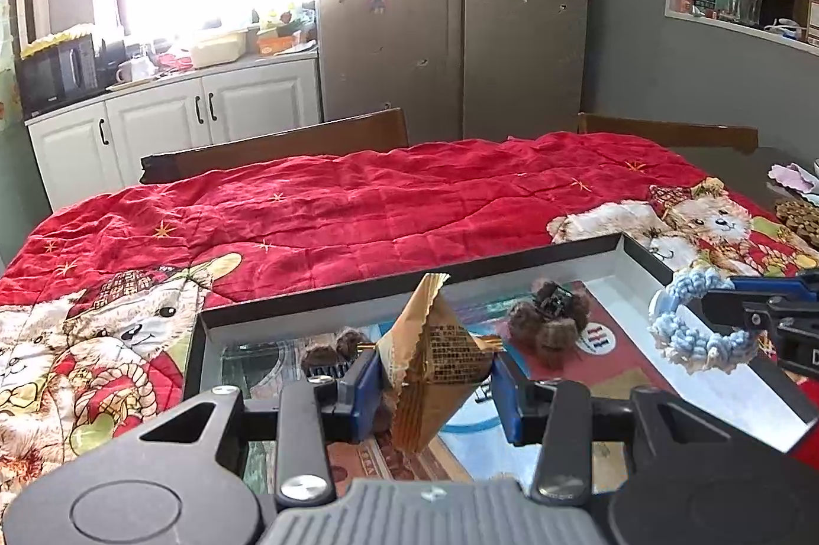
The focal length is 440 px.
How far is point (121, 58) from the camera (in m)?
1.43
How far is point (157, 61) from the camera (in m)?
1.46
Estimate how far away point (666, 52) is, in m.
1.12
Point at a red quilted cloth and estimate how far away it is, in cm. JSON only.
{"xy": [99, 301], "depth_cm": 30.8}
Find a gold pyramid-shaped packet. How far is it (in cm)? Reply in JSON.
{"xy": [431, 360], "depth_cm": 13.6}
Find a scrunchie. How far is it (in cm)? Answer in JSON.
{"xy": [691, 347], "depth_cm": 17.9}
